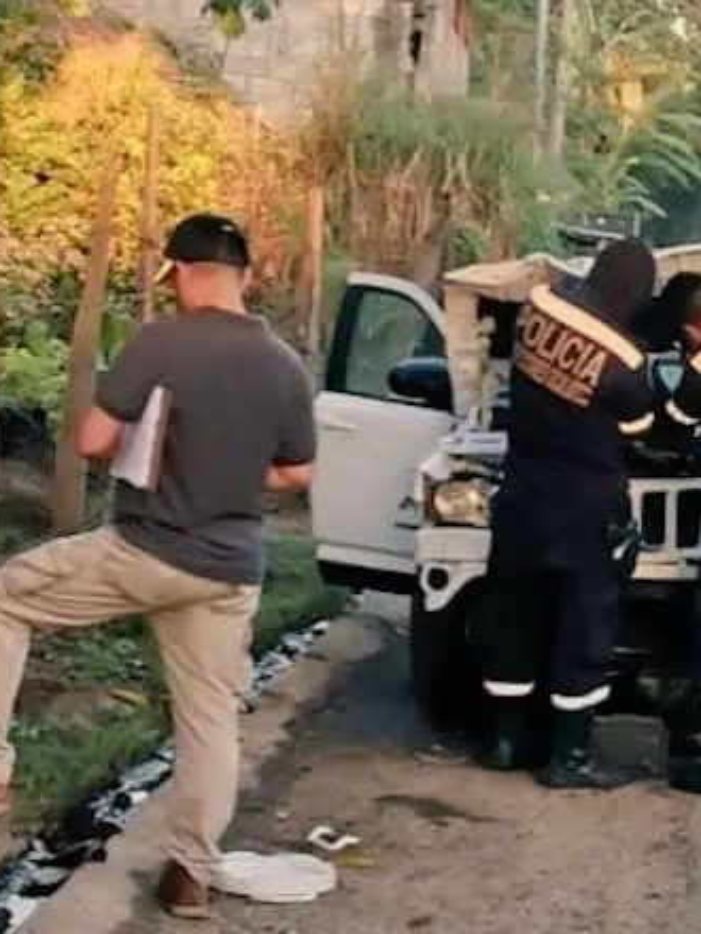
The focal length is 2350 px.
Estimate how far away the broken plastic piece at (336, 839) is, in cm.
710.5
